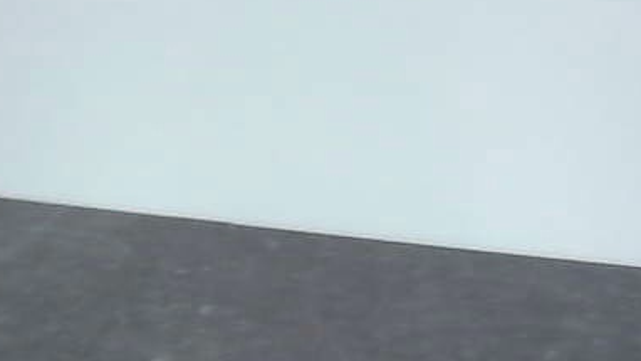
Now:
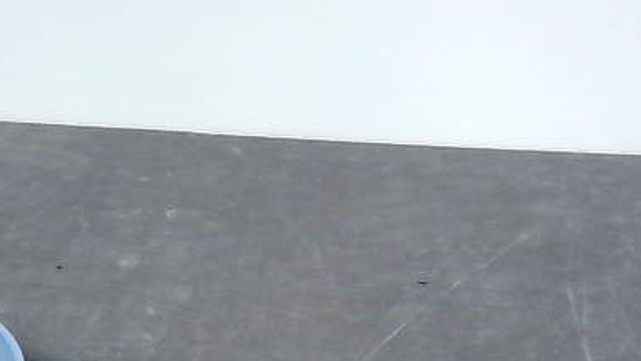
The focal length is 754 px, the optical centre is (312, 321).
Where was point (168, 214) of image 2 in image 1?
[203, 311]
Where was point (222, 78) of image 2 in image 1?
[263, 174]
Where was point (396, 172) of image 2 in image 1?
[427, 275]
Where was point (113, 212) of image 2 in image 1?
[150, 306]
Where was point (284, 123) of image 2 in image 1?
[320, 219]
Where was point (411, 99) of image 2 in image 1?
[445, 204]
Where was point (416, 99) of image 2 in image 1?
[450, 204]
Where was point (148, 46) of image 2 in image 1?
[195, 142]
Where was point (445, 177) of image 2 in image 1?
[474, 283]
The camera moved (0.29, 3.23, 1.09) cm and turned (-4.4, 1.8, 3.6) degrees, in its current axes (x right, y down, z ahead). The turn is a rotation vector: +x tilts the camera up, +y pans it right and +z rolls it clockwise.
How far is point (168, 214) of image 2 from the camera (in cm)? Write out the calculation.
Same point in image 1: (203, 311)
Lens distortion: small
With the camera's turn undone = (203, 311) rotated by (4.4, -1.8, -3.6) degrees = (176, 260)
Parallax in y = 260 − 214 = 46 px
Pixels from centre = 260 − 321 = -61 px
Depth = (focal length × move down − pixels from centre × move ahead) / parallax = (754 × 3.23 − (-61) × 1.09) / 46 = (2435.42 − (-66.49)) / 46 = 2501.91 / 46 = 54.4 cm
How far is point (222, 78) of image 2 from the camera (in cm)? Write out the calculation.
Same point in image 1: (263, 174)
Lens distortion: small
With the camera's turn undone = (263, 174) rotated by (4.4, -1.8, -3.6) degrees = (227, 117)
Parallax in y = 117 − 78 = 39 px
Pixels from centre = 117 − 321 = -204 px
Depth = (focal length × move down − pixels from centre × move ahead) / parallax = (754 × 3.23 − (-204) × 1.09) / 39 = (2435.42 − (-222.36)) / 39 = 2657.78 / 39 = 68.1 cm
